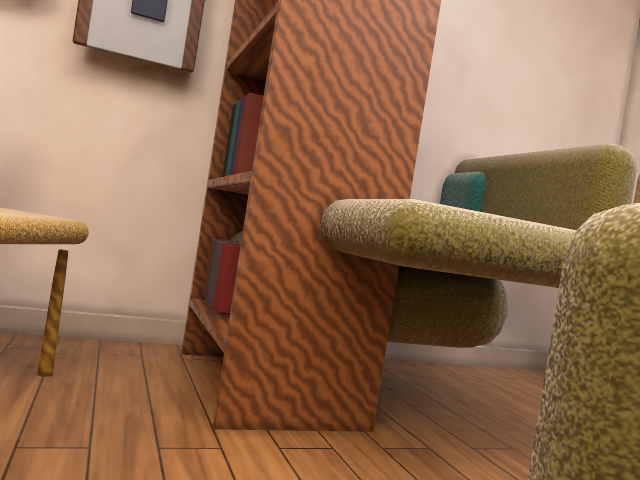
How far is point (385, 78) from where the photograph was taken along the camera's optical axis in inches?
57.21

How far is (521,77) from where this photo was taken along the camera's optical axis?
2.69 meters

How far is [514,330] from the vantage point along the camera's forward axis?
2.79 meters

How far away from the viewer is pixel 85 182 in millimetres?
2034

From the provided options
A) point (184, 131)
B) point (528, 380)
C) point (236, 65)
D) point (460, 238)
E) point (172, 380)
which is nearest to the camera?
point (460, 238)

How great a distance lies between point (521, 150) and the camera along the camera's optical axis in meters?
2.72

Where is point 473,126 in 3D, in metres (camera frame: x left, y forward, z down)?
(-0.733, 2.615, -0.542)

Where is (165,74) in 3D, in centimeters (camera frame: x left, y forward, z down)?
(59.5, 210.7, -63.7)

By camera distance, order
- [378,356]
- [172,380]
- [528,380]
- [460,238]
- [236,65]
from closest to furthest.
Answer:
[460,238], [378,356], [172,380], [236,65], [528,380]

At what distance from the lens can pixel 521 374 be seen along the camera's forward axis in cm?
260.8

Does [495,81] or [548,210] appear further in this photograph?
[495,81]

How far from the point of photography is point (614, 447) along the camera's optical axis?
455 mm

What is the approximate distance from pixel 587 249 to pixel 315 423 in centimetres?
109.9

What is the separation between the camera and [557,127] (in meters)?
2.79

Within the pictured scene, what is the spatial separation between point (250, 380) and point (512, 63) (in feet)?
6.87

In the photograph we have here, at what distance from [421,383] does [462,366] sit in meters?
0.52

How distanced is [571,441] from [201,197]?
187.6cm

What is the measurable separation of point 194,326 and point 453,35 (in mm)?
1748

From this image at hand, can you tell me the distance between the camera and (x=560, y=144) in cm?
280.7

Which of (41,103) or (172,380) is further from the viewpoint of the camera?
(41,103)

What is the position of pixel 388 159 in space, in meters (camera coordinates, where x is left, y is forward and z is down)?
(-0.184, 1.473, -0.217)

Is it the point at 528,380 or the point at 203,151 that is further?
the point at 528,380

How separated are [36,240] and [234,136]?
750 mm
